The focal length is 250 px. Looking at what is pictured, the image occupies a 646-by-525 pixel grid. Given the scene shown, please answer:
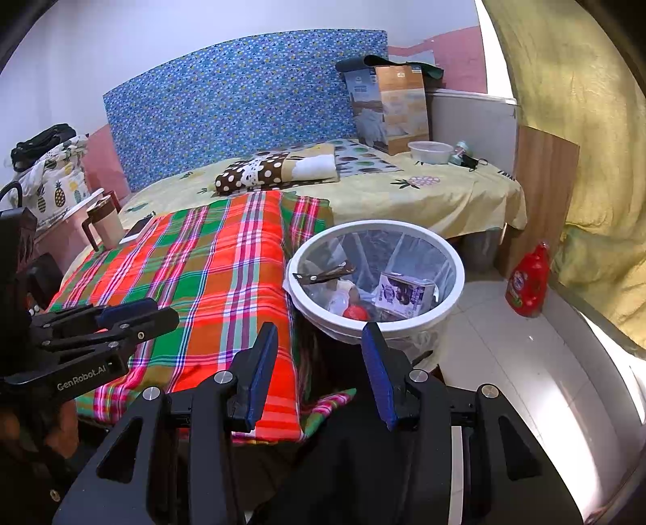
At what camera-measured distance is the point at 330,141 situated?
4.680ft

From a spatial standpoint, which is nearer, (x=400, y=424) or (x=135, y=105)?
(x=400, y=424)

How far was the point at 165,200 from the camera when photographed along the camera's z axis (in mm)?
1022

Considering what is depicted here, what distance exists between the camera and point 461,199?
0.71 meters

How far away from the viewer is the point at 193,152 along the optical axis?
1.34 meters

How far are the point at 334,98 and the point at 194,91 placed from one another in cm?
88.9

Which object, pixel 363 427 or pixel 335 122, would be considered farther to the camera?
pixel 335 122

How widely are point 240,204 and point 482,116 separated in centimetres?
108.3

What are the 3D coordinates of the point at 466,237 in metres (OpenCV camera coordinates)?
(0.643, -0.134, 0.924)

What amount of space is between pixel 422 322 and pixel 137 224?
737 mm

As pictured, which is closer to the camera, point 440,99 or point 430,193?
point 430,193

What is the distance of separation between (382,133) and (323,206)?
79.2 cm

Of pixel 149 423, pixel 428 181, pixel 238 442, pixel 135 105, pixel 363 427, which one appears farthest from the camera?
pixel 135 105

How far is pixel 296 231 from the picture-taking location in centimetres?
60.3

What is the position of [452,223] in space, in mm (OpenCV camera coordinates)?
(454, -151, 733)

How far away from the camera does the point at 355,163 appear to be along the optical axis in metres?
1.07

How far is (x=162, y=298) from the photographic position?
0.32m

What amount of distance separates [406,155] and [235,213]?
1000mm

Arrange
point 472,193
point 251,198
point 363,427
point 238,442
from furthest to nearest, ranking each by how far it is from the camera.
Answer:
1. point 472,193
2. point 251,198
3. point 363,427
4. point 238,442

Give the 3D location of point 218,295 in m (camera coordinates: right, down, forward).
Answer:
(-0.130, 0.036, 0.309)

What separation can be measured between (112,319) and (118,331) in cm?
5.4

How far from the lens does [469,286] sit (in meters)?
0.93

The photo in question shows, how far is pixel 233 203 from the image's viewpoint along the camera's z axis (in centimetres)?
55.2
